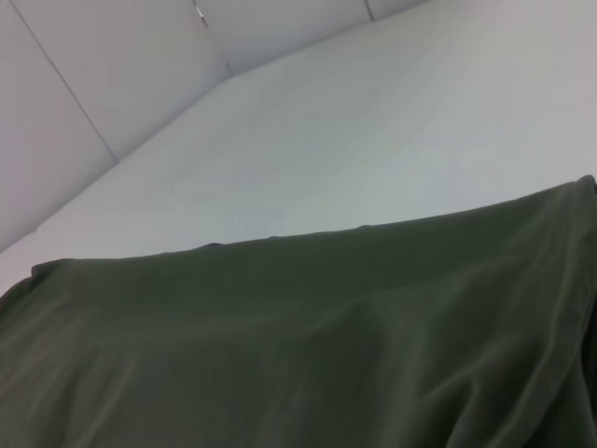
[request] Measure the straight-line distance from the point at column 490, row 39 to the shirt near column 308, row 346. No need to be exact.
[reply] 484 millimeters
[request] closest to cam between the shirt near column 308, row 346 and the point at column 330, row 112?
[reply] the shirt near column 308, row 346
[request] Estimate how far from the lens the point at column 183, row 263 is. No need to be exact.
[reply] 505 millimeters
[request] Is the separation between the point at column 310, row 287 and the camera under 300 millimeters? Write 1 for yes and 0 for no.
[reply] 0
[request] Order the point at column 567, row 46 and the point at column 313, row 287 by distance to the camera: which is closest?
[reply] the point at column 313, row 287
[request] Depth estimate for the point at column 490, row 39, please. No need to be exact.
[reply] 650 millimeters
